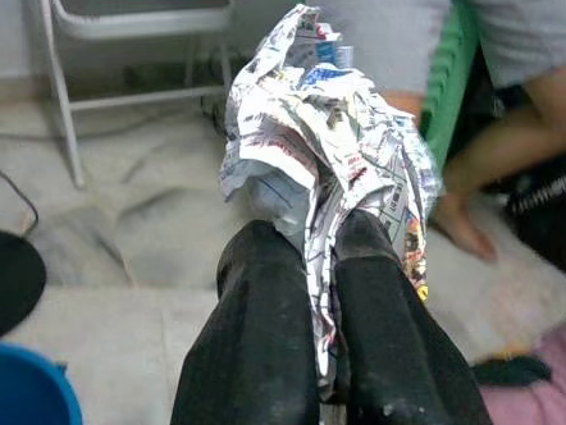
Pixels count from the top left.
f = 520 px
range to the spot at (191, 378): 6.2 centimeters.
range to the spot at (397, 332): 6.4 centimeters.
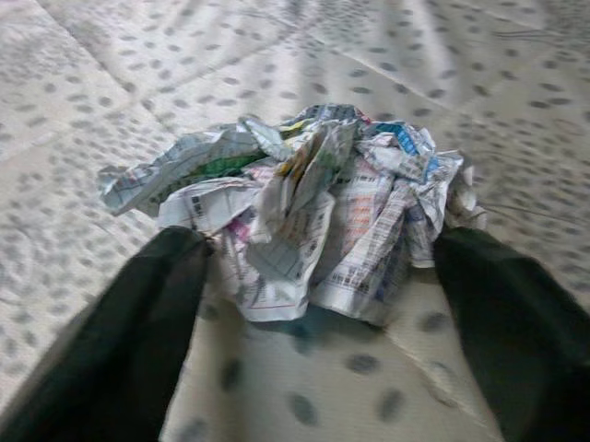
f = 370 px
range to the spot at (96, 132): 16.0 centimeters.
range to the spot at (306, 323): 10.5 centimeters.
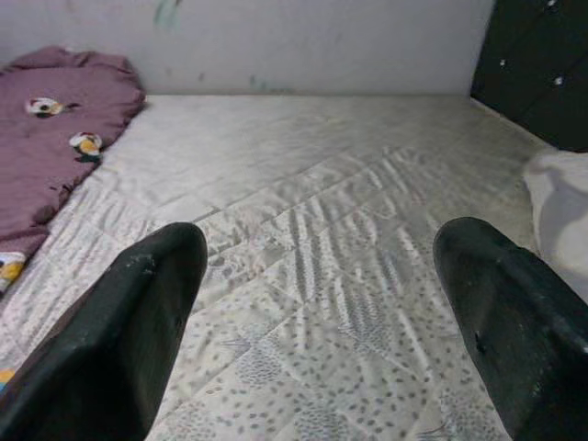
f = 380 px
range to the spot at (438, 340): 47.4 centimeters.
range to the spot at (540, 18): 102.5 centimeters.
